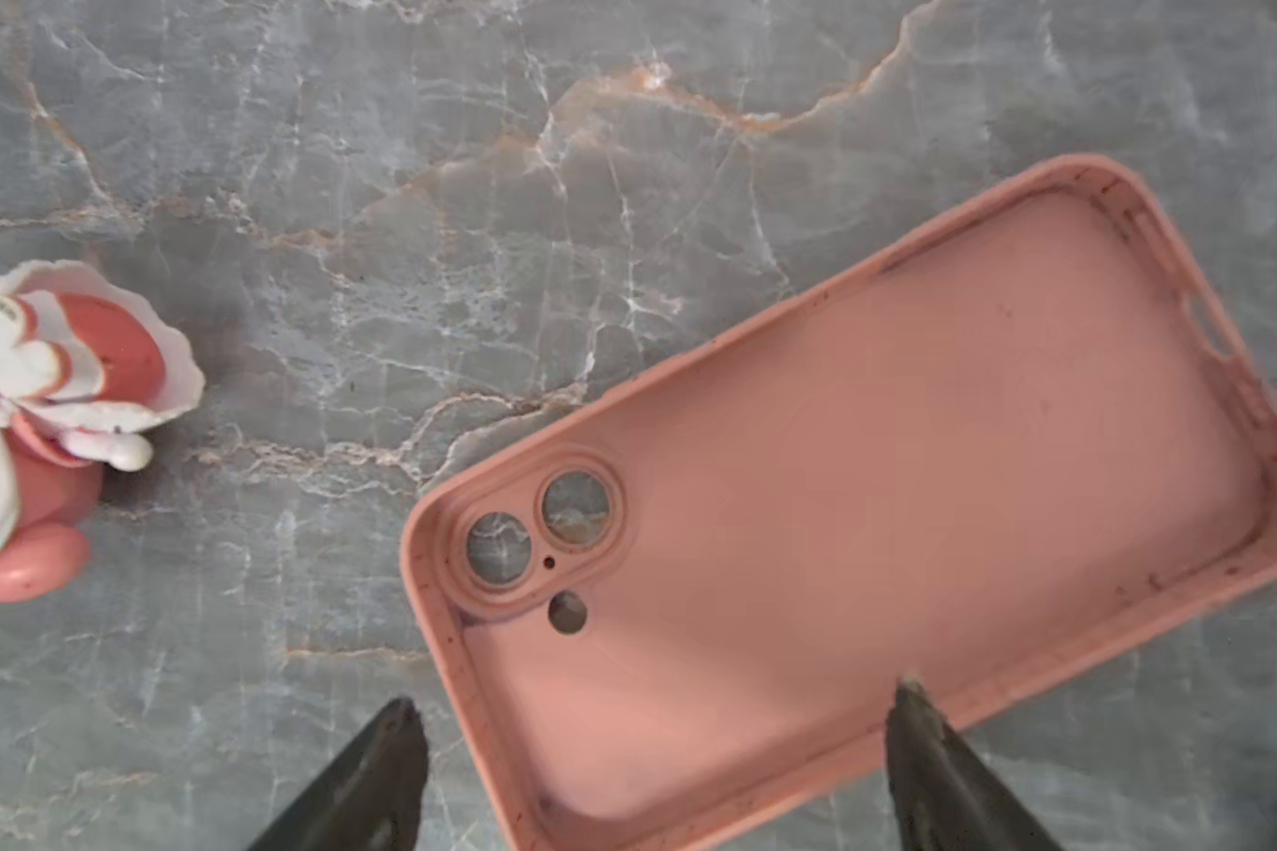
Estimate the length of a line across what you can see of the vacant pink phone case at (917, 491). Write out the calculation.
Actual size ≈ 15.2 cm
Edges: (460, 720), (1236, 332)
Size in pixels = sqrt((1236 - 460)^2 + (720 - 332)^2) = 868 px
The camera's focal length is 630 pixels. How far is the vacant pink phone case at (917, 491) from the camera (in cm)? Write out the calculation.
Depth = focal length * actual size / size in pixels = 630 * 15.2 / 868 = 11.0 cm
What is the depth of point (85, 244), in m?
0.15
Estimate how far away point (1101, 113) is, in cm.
12.3
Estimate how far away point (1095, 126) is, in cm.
12.2
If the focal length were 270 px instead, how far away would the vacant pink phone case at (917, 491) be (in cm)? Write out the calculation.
Depth = focal length * actual size / size in pixels = 270 * 15.2 / 868 = 4.7 cm
